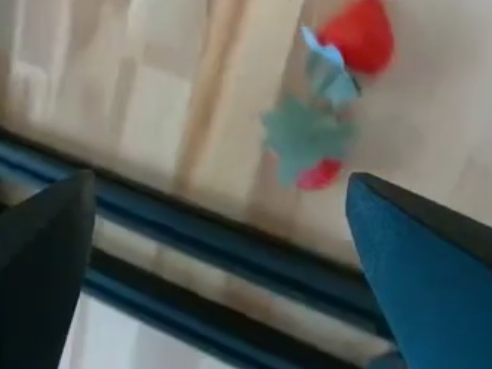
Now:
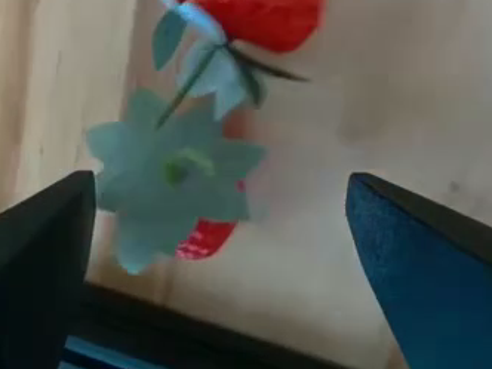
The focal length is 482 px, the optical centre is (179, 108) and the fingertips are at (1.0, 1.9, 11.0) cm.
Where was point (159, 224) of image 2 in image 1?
[296, 167]
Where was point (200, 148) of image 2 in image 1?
[322, 126]
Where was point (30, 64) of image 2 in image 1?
[223, 81]
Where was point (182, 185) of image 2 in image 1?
[314, 144]
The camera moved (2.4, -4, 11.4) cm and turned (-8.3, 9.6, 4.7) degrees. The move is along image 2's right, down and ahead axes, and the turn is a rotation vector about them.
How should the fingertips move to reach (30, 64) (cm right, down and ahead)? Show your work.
In image 1: (223, 81)
Lens distortion: small
With the camera's turn undone = (223, 81) rotated by (8.3, -9.6, -4.7) degrees = (137, 10)
Shift in x = 137 − 30 = 107 px
Pixels from centre = 137 − 179 = -42 px
Depth = (focal length × move right − pixels from centre × move ahead) / shift = (482 × 2.4 − (-42) × 11.4) / 107 = (1156.8 − (-478.8)) / 107 = 1635.6 / 107 = 15.3 cm
Right of the camera = (x − centre x) × depth / focal length = (30 − 179) × 15.3 / 482 = -4.7 cm
Down from the camera = (y − centre y) × depth / focal length = (64 − 108) × 15.3 / 482 = -1.4 cm
From the fingertips = (right, down, depth) − fingertips = (-4.7, -1.4, 15.3) − (1.0, 1.9, 11.0) = (-5.7, -3.3, 4.3) cm
If I closed now, would that point be between the fingertips? no
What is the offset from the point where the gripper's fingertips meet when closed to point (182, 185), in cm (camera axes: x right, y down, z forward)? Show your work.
In image 1: (314, 144)
Lens distortion: small
With the camera's turn undone = (314, 144) rotated by (8.3, -9.6, -4.7) degrees = (230, 66)
Shift in y = 66 − 185 = -119 px
Pixels from centre = 66 − 108 = -42 px
Depth = (focal length × move down − pixels from centre × move ahead) / shift = (482 × (-4) − (-42) × 11.4) / (-119) = (-1928 − (-478.8)) / (-119) = -1449.2 / (-119) = 12.2 cm
Right of the camera = (x − centre x) × depth / focal length = (182 − 179) × 12.2 / 482 = 0.1 cm
Down from the camera = (y − centre y) × depth / focal length = (185 − 108) × 12.2 / 482 = 1.9 cm
From the fingertips = (right, down, depth) − fingertips = (0.1, 1.9, 12.2) − (1.0, 1.9, 11.0) = (-0.9, 0.0, 1.2) cm
If I closed now, would that point be between the fingertips? maybe
